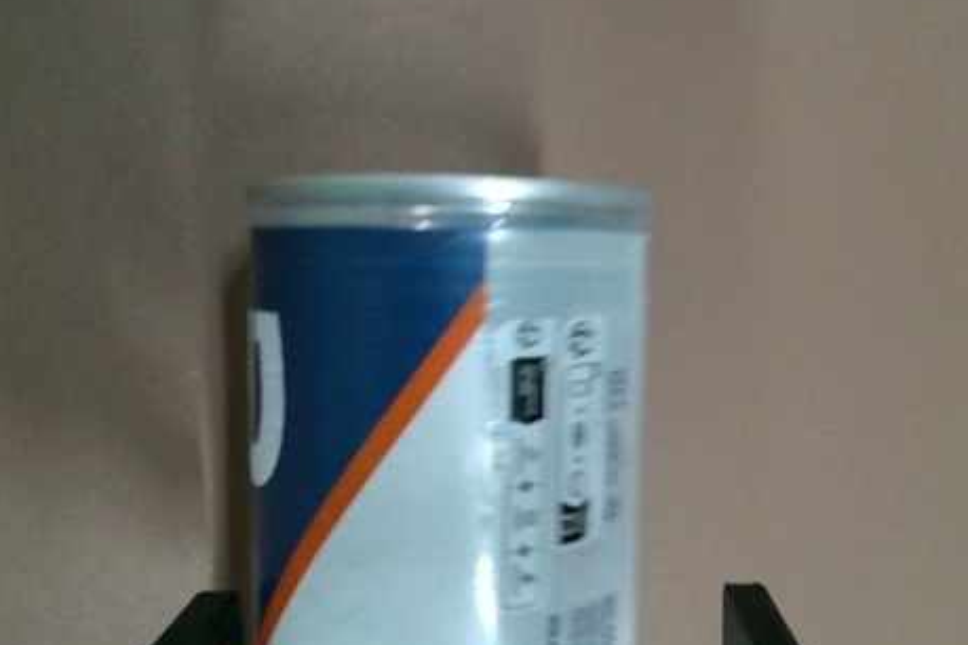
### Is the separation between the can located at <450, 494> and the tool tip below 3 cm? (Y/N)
N

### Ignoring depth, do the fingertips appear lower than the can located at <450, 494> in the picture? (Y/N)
Y

